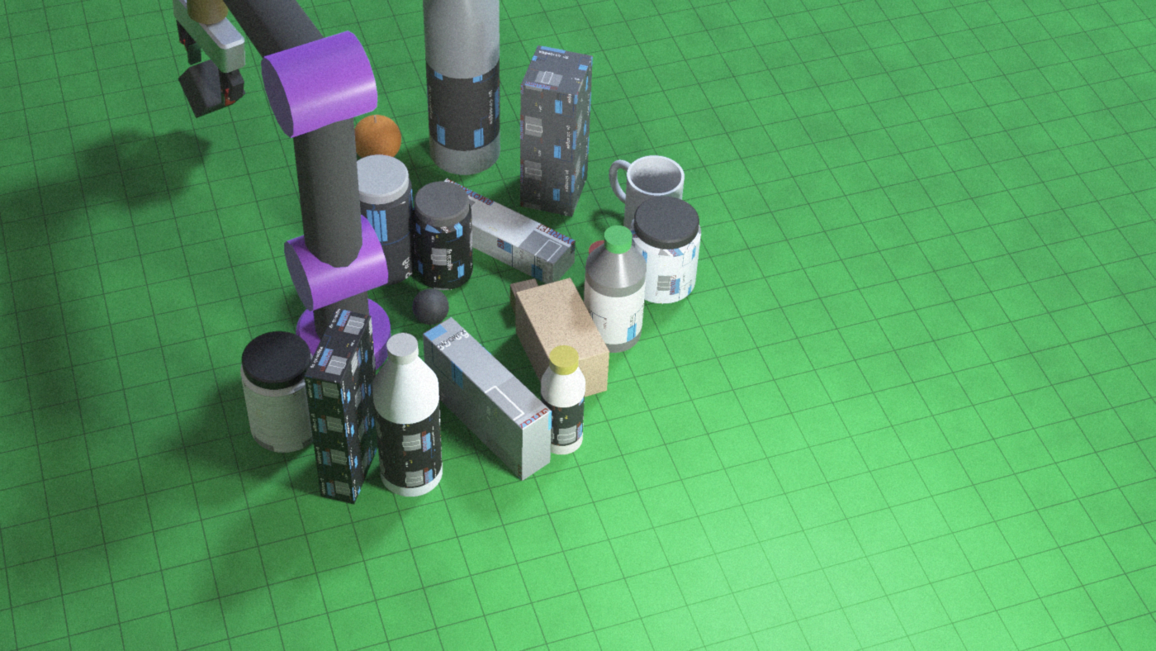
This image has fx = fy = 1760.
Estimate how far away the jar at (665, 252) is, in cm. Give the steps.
Real size ≈ 12.2 cm
Edges: (665, 197), (665, 302)
Size in the image = 302 - 197 = 105 px
Depth = focal length · real size / size in the image = 1760 · 12.2 / 105 = 204.5 cm
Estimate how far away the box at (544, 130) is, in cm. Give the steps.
Real size ≈ 8.3 cm
Edges: (520, 129), (588, 132)
Size in the image = √((588 - 520)² + (132 - 129)²) = 68 px
Depth = focal length · real size / size in the image = 1760 · 8.3 / 68 = 214.8 cm
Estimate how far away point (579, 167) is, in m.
2.097
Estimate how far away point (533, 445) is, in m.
1.832
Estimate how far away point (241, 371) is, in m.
1.819
